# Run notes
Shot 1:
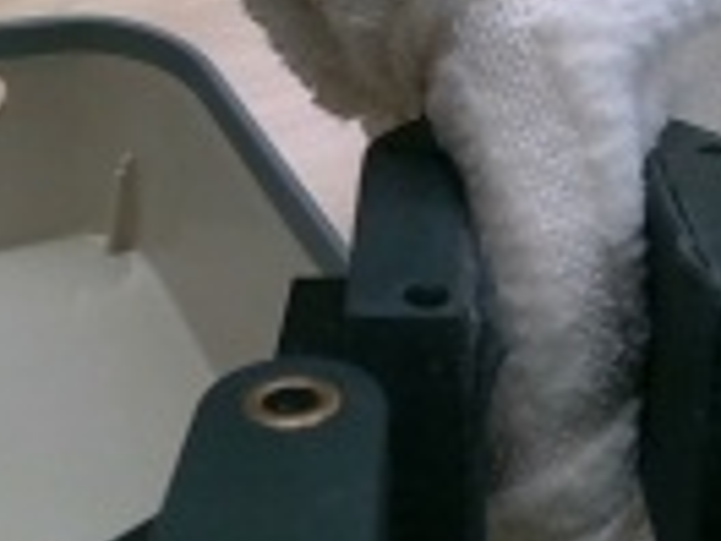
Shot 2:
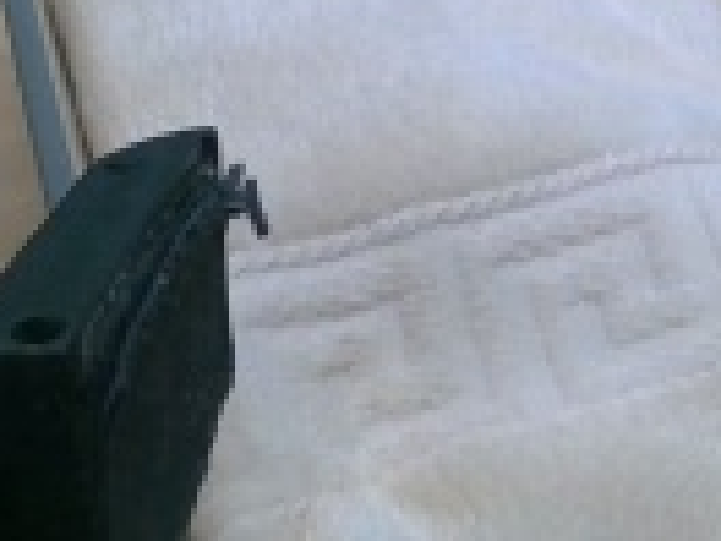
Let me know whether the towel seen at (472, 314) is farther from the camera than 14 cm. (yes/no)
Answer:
yes
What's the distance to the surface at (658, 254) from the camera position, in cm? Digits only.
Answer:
21.2
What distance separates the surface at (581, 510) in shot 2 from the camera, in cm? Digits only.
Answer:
18.8
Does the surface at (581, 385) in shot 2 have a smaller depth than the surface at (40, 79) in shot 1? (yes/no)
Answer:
yes
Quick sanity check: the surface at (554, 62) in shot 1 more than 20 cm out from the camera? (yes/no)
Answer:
no
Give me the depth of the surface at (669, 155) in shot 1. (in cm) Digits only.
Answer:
9.4
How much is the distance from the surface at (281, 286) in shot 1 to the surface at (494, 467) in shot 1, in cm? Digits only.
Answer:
25.2
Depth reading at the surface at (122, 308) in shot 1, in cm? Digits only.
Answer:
40.3
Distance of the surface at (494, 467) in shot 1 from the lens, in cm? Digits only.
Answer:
9.3
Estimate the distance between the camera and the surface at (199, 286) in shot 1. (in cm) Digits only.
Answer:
38.9
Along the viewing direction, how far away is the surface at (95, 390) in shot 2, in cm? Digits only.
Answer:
7.4
